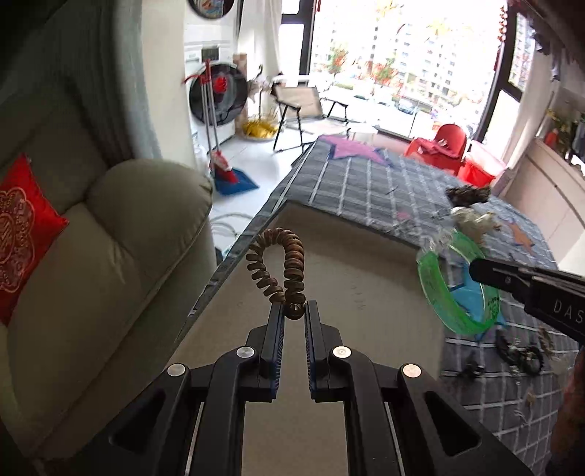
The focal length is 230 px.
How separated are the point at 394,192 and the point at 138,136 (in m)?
0.787

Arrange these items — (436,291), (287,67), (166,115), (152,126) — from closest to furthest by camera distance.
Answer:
(436,291) → (152,126) → (166,115) → (287,67)

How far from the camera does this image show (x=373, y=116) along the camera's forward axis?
1769 mm

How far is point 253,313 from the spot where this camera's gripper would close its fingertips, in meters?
0.086

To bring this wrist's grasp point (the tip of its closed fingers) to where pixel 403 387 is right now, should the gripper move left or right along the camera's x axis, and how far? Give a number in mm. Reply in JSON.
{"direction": "right", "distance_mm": 36}

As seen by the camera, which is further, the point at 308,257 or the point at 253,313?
the point at 308,257

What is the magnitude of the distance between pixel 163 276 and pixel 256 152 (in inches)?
57.59

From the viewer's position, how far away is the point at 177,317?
0.451 m

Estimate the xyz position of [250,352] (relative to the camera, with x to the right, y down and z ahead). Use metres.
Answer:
(-0.017, 0.038, 0.077)

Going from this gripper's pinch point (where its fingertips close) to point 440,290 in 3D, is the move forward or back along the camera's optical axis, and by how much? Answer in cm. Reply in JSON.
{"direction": "back", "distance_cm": 2.6}

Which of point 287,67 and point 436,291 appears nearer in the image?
point 436,291

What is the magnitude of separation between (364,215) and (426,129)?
2.058 meters

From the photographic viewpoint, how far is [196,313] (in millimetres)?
174

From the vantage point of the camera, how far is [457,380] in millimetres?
161

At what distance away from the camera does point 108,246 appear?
337 millimetres

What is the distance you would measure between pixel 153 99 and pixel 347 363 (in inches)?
38.44

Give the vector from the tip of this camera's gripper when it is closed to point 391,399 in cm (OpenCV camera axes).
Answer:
(3.4, 1.7, -7.0)

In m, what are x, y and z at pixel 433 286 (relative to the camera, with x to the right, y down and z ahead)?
(0.077, 0.020, 0.108)

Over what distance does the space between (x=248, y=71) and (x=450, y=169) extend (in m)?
1.814

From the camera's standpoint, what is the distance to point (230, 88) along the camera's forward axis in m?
1.300

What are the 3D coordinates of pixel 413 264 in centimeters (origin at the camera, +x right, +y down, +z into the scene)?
(14.1, 1.7, 24.1)

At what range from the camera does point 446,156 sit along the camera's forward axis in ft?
4.219

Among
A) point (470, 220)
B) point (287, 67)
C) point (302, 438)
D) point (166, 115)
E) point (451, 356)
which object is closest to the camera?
point (302, 438)

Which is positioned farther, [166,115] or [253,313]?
[166,115]

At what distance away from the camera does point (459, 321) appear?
9.8 centimetres

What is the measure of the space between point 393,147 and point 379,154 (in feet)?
4.914

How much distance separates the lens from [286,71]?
1.532m
